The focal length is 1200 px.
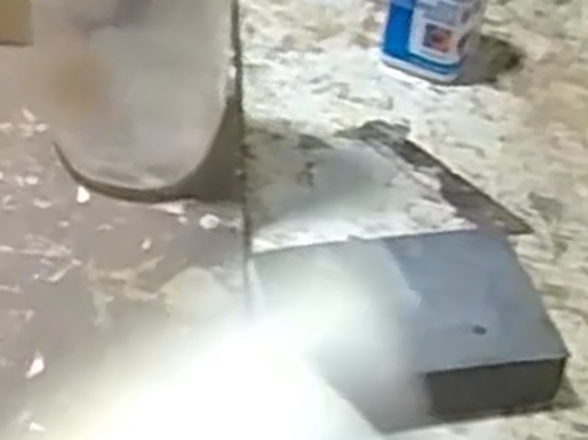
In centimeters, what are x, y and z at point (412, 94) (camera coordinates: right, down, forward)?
(5.5, -5.9, 57.7)

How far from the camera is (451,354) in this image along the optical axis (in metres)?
0.42

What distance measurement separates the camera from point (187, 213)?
0.47 m

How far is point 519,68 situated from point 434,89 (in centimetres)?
4.8

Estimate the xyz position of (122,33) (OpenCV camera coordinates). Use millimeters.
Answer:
(-71, -77, 504)

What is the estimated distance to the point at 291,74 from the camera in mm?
588

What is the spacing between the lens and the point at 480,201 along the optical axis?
20.50 inches

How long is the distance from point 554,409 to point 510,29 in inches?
10.16

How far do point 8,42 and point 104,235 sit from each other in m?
0.14

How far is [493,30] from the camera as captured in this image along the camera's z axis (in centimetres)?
62.8

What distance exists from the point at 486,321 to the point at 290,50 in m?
0.22

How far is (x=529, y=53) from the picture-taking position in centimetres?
61.3

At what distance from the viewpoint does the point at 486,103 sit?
1.892ft

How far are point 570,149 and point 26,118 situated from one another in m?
0.24

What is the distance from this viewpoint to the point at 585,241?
50.8 centimetres

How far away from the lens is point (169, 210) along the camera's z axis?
0.47 meters

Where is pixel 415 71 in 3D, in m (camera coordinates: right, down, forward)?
(0.057, -0.070, 0.581)

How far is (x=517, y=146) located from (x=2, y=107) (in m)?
0.23
